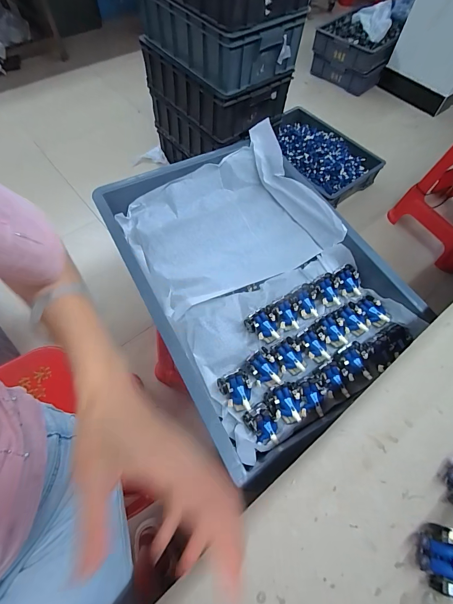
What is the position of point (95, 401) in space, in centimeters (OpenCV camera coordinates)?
(-9.7, 7.3, 22.6)

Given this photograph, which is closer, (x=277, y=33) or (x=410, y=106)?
(x=277, y=33)

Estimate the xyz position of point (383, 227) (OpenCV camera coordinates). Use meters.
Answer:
(0.818, -0.385, 1.588)

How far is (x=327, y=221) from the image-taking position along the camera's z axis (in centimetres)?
62.3

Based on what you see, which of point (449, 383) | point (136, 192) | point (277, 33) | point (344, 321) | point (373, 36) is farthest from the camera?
point (373, 36)

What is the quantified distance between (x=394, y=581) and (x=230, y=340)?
36.1 cm

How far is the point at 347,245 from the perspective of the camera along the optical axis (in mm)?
601

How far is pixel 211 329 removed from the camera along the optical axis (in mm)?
547

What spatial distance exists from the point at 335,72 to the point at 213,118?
1.68 m

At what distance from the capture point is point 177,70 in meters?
1.18

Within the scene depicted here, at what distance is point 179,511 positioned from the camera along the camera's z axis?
0.24 m

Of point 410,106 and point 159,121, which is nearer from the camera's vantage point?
point 159,121

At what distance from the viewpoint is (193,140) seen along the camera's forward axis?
4.472ft

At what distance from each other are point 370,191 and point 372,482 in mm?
2340

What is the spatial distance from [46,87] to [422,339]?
2719mm

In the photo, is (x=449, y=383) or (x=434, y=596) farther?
(x=449, y=383)

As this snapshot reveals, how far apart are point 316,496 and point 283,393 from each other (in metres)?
0.21

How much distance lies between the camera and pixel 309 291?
0.59m

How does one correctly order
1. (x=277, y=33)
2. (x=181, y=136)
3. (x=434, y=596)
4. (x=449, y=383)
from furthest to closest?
(x=181, y=136), (x=277, y=33), (x=449, y=383), (x=434, y=596)

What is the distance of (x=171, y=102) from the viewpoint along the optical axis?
131.4cm

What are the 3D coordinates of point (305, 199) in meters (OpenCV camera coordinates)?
(0.170, -0.220, 0.657)

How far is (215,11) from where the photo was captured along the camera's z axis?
3.228 ft

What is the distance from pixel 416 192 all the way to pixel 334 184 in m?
0.37
